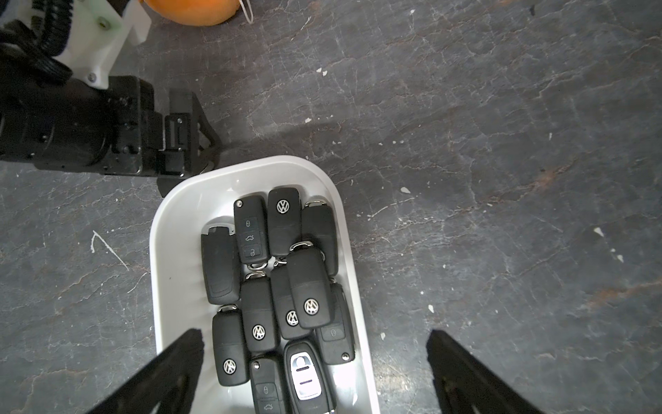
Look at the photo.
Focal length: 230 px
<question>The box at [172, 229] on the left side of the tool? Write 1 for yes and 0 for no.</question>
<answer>1</answer>
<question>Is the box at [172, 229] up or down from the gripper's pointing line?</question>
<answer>down</answer>
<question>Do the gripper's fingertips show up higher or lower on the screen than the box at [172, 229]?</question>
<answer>lower</answer>
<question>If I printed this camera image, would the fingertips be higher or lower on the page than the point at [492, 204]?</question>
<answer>lower</answer>
